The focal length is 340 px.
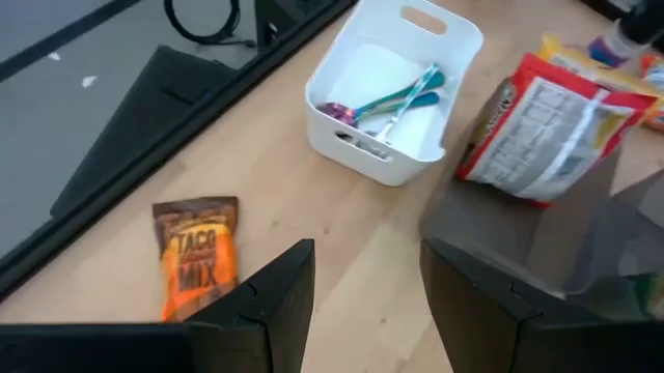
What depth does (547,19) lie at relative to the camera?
521 mm

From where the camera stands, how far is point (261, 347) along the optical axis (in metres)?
0.056

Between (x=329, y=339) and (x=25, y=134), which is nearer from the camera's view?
(x=329, y=339)

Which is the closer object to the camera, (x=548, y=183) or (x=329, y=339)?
(x=329, y=339)

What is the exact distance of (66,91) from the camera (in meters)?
1.247

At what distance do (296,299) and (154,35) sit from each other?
5.450 feet

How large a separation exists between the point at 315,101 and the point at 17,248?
29.0 cm

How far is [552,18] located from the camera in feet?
1.718

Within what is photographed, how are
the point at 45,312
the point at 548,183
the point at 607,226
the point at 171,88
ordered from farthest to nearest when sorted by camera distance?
the point at 171,88, the point at 607,226, the point at 548,183, the point at 45,312

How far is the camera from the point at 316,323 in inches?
11.94

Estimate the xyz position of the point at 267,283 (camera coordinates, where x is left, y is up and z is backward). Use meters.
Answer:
(0.015, -0.020, -0.073)

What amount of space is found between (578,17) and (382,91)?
1.289 feet

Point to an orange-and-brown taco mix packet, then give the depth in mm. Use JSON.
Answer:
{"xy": [197, 254], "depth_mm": 287}

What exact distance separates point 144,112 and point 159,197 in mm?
510

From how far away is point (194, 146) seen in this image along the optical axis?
345 mm

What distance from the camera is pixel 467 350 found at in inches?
3.03

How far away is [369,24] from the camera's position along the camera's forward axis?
400mm

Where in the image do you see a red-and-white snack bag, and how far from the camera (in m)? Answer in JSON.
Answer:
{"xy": [550, 124], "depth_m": 0.296}

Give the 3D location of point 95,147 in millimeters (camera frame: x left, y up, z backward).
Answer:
(491, 87, -685)
